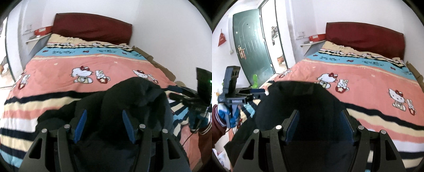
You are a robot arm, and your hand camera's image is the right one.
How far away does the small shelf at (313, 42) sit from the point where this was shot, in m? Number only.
1.178
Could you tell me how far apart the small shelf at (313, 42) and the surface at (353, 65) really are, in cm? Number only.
82.2
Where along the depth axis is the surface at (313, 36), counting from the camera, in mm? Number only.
1256
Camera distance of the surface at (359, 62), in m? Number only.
0.790
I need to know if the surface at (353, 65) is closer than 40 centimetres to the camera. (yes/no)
no
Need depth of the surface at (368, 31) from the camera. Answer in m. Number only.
0.871
